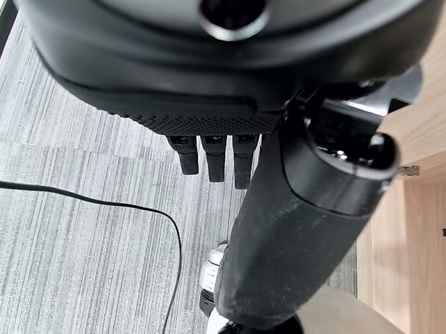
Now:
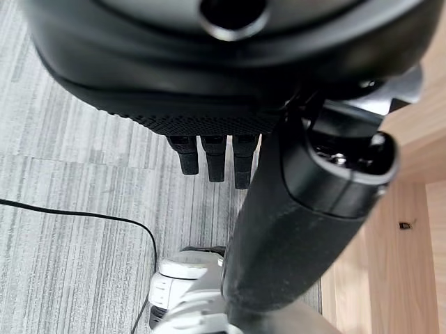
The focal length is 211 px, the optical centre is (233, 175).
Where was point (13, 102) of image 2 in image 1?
[74, 101]
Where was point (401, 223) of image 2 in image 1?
[443, 230]
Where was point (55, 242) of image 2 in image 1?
[108, 228]
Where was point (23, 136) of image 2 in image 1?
[83, 132]
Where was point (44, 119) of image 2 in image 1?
[101, 117]
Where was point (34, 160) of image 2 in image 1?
[92, 154]
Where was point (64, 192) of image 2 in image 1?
[117, 184]
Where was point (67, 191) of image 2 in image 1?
[120, 183]
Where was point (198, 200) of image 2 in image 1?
[236, 196]
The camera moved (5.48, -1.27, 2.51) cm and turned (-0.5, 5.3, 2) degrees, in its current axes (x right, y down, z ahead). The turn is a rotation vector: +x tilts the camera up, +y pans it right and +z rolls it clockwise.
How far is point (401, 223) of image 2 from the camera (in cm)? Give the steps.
Same point in image 1: (443, 230)
Lens distortion: small
With the camera's turn undone = (443, 230) rotated by (0.5, -5.3, -2) degrees = (409, 217)
Disparity in x = 409 - 401 = 8 px, too small to triangulate
Depth ≈ 67.4 cm
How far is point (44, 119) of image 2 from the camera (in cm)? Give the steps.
Same point in image 1: (101, 117)
Lens distortion: small
With the camera's turn undone = (101, 117) rotated by (0.5, -5.3, -2) degrees = (70, 116)
Disparity in x = 70 - 44 = 26 px
Pixels from centre = 70 - 233 = -163 px
Depth = (focal length * move right - pixels from centre * move ahead) / disparity = (211 * 5.48 - (-163) * 2.51) / 26 = (1156.28 - (-409.13)) / 26 = 1565.41 / 26 = 60.2 cm
